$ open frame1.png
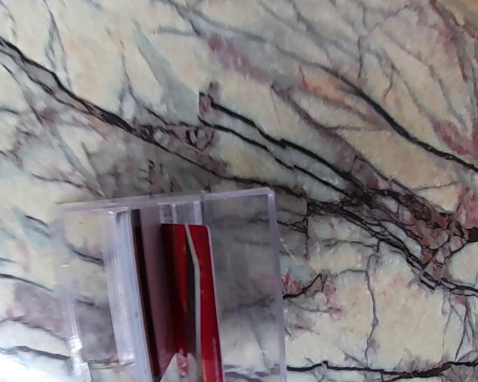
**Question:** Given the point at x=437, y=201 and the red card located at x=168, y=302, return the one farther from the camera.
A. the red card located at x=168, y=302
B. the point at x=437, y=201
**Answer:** B

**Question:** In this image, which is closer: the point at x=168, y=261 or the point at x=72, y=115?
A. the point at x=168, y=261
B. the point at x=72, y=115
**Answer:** A

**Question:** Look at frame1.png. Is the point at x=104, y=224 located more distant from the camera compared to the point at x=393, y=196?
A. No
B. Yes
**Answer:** A

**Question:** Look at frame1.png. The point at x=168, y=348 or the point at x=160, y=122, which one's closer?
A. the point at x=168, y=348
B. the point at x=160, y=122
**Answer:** A

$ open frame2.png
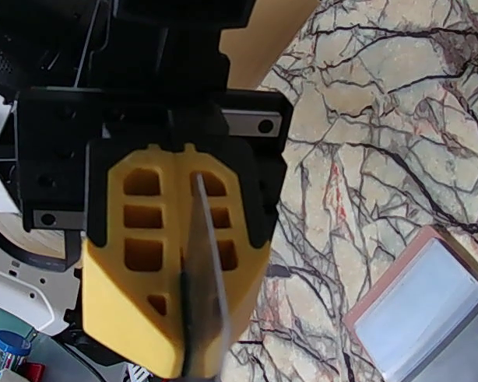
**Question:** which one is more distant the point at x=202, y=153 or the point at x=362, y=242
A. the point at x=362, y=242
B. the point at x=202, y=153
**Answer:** A

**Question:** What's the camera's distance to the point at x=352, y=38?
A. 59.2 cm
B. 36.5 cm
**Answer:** A

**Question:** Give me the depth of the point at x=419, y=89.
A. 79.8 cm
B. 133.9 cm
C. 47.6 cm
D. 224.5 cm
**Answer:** C

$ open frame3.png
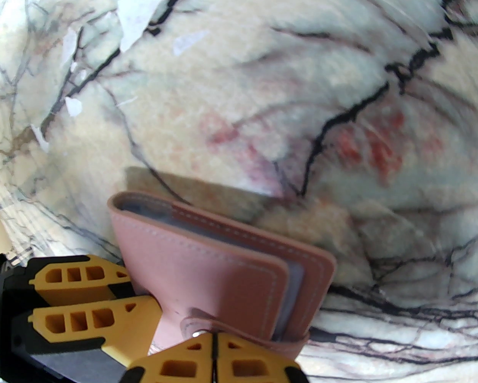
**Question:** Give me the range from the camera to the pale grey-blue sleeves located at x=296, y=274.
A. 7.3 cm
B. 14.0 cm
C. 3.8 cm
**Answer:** A

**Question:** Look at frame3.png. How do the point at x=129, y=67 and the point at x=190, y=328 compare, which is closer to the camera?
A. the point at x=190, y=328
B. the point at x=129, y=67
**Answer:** B

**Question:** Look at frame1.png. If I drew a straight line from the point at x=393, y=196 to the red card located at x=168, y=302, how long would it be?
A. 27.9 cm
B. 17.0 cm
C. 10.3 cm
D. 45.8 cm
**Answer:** B

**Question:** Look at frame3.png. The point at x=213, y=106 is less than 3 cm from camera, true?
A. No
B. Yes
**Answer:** A

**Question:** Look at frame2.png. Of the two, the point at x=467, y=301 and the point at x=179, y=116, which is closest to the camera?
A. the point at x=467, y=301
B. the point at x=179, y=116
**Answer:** B

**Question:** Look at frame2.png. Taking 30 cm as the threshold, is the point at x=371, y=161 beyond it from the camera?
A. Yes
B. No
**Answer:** A

